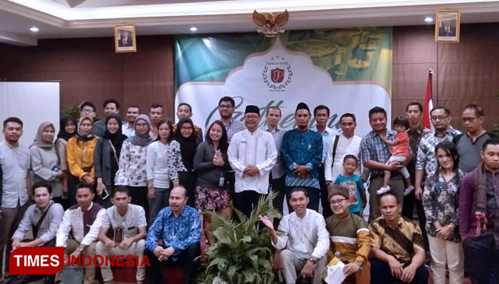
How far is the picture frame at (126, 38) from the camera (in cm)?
609.4
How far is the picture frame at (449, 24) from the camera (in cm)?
519.1
